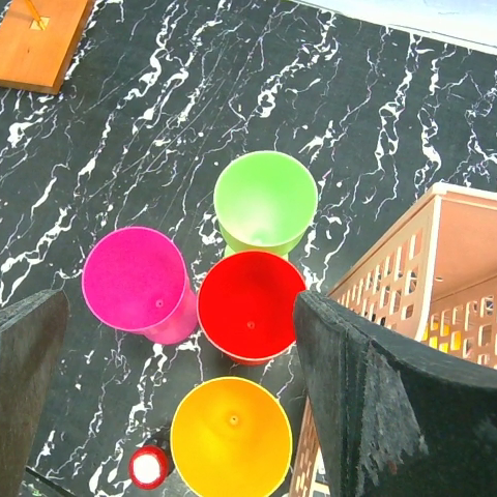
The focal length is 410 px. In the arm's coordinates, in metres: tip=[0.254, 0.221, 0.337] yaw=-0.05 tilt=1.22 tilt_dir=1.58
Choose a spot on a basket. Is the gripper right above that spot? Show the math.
Basket: at (442, 280)
Going straight down, the gripper lands at: (213, 346)
Error right in the picture ≈ 0.181 m
Error up in the picture ≈ 0.050 m
Picture right, in the arm's axes = (cos(yaw), sin(yaw)) = (cos(-0.05), sin(-0.05)) = (0.999, -0.050)
Picture up, in the arm's axes = (-sin(yaw), cos(yaw)) = (0.050, 0.999)
Move = error right × picture right + error up × picture up = 0.181 × (0.999, -0.050) + 0.050 × (0.050, 0.999) = (0.183, 0.041) m
Target = tip + move = (0.254, 0.221) + (0.183, 0.041) = (0.437, 0.262) m
Length of the move = √(0.183² + 0.041²) = 0.188 m
Lined up (within 0.02 m)? 0.188 ≥ 0.02, so no
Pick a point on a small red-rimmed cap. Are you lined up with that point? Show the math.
Small red-rimmed cap: at (148, 465)
Going straight down, the gripper lands at: (213, 346)
Error right in the picture ≈ -0.064 m
Error up in the picture ≈ -0.093 m
Picture right, in the arm's axes = (cos(yaw), sin(yaw)) = (cos(-0.05), sin(-0.05)) = (0.999, -0.050)
Picture up, in the arm's axes = (-sin(yaw), cos(yaw)) = (0.050, 0.999)
Move = error right × picture right + error up × picture up = -0.064 × (0.999, -0.050) + (-0.093) × (0.050, 0.999) = (-0.069, -0.090) m
Target = tip + move = (0.254, 0.221) + (-0.069, -0.090) = (0.185, 0.131) m
Length of the move = √((-0.069)² + (-0.090)²) = 0.113 m
Lined up (within 0.02 m)? 0.113 ≥ 0.02, so no
